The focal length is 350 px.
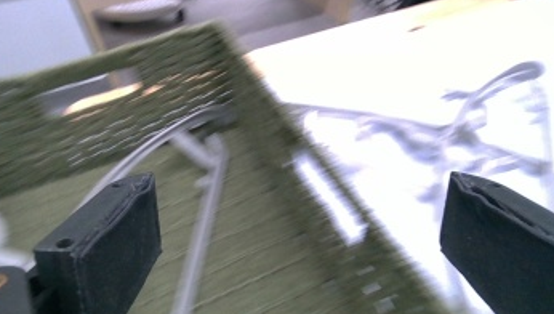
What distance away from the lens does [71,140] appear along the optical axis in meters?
0.31

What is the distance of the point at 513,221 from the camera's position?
71mm

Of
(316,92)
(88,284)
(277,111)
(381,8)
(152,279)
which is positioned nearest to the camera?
(88,284)

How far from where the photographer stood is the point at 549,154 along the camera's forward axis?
0.37 m

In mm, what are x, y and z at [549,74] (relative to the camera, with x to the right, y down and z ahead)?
(356, -107, 468)

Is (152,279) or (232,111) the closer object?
(152,279)

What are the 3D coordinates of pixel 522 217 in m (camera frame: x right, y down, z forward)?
(0.049, 0.012, 0.071)

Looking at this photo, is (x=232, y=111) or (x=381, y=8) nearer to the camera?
(x=232, y=111)

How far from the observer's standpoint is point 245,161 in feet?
1.14

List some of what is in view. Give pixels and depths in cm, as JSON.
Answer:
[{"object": "white tabletop", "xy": [405, 66], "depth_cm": 47.6}]

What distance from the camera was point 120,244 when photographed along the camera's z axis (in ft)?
0.24

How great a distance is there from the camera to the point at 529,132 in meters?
0.39

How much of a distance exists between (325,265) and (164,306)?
0.12 meters

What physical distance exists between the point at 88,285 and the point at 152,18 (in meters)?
1.88

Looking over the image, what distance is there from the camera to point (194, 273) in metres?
0.27

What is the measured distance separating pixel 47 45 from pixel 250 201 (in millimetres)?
1242

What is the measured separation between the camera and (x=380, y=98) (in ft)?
1.41

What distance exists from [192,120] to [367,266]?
0.780 feet
